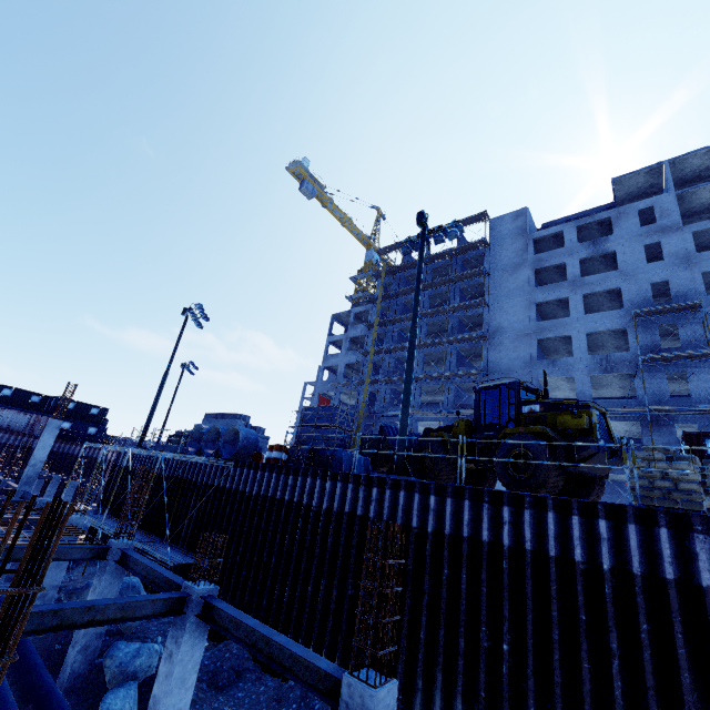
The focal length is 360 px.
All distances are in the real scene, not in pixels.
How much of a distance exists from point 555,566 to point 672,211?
37.1 meters

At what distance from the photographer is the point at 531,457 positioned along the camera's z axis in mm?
10820

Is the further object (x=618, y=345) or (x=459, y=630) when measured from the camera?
(x=618, y=345)

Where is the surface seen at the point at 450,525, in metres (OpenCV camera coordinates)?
(2.58, 4.58, 9.54)

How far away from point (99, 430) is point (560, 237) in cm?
6047

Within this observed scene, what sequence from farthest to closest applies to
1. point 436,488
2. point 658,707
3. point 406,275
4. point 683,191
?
1. point 406,275
2. point 683,191
3. point 436,488
4. point 658,707

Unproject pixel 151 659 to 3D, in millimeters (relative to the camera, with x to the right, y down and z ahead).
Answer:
(-6187, 9255, 10789)

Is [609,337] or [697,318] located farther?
[609,337]

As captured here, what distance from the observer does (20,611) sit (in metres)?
2.52

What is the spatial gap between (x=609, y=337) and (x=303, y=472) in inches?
1275

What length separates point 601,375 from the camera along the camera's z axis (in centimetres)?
3098

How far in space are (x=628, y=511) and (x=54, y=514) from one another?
9574mm

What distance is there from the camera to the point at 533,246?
125 ft

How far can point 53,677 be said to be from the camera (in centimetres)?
1156

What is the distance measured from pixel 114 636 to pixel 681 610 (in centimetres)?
1701

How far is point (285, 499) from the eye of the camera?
13.5m

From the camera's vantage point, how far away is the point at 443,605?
890 cm

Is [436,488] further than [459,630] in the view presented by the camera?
Yes

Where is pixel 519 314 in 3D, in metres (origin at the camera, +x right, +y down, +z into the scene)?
(16.69, -4.10, 35.97)

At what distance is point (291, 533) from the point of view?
41.9 feet

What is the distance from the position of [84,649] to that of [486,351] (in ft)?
115

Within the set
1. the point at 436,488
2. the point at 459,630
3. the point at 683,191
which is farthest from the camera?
the point at 683,191

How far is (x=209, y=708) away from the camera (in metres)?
9.76
